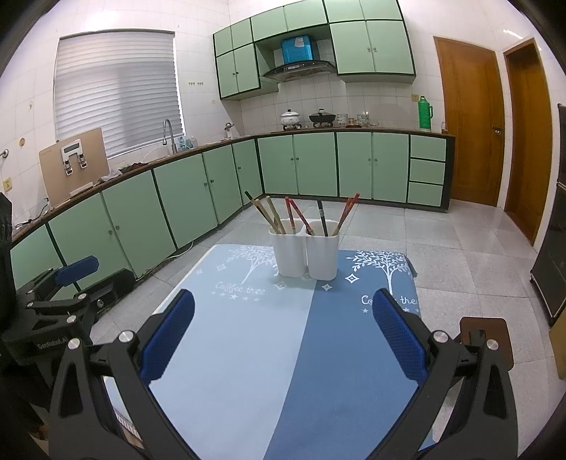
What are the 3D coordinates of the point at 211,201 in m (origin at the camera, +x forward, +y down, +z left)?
(1.888, -0.272, 0.660)

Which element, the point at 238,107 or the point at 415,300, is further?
the point at 238,107

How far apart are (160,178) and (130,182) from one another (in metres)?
0.257

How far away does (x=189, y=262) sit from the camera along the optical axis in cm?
157.5

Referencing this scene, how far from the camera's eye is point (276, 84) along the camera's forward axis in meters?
2.393

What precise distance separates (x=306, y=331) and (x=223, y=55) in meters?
3.117

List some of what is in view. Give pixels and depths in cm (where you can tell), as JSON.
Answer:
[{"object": "mat", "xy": [247, 354], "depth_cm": 33.9}, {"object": "brown stool", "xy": [495, 328]}]

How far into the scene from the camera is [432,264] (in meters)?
1.188

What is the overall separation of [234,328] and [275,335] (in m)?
0.086

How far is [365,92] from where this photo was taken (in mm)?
2034

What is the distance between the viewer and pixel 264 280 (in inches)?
20.45

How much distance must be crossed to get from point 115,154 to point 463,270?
291.7 centimetres

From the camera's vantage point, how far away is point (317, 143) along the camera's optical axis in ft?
6.876

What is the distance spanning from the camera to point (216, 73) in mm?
2239

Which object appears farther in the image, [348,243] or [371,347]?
[348,243]

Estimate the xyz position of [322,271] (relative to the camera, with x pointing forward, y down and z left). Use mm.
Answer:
(482, 92, -86)

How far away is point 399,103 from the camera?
1.912 metres

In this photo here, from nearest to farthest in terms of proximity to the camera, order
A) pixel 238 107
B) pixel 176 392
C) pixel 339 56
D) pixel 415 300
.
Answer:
pixel 176 392 < pixel 415 300 < pixel 339 56 < pixel 238 107
